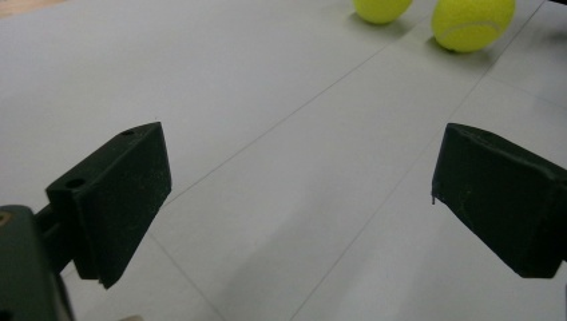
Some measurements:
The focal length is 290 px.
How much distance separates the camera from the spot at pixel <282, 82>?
roughly 9.8 in
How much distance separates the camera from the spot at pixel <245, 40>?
roughly 11.4 in
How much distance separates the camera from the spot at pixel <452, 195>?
roughly 2.8 in
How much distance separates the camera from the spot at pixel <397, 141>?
roughly 8.4 in
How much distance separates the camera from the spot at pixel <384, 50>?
roughly 11.6 in
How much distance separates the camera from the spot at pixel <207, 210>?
roughly 6.6 in
